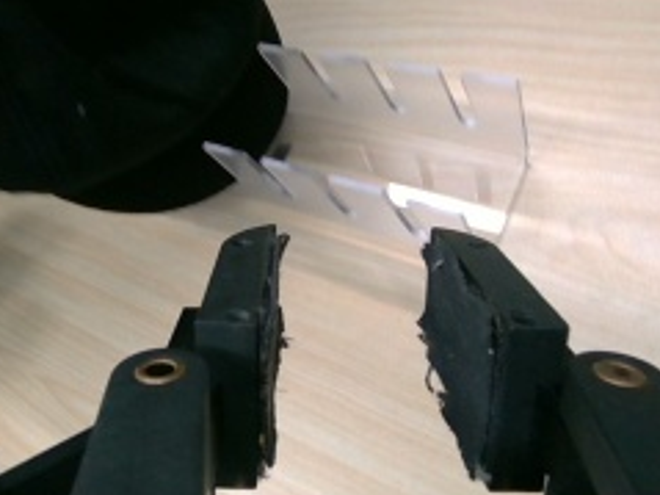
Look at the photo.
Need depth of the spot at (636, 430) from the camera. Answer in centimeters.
6.2 centimetres

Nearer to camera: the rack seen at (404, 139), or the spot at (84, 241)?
the rack seen at (404, 139)

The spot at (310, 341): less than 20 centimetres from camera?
no

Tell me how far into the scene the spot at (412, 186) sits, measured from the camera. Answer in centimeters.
33.7 centimetres

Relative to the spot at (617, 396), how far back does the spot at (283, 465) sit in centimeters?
23.6 centimetres

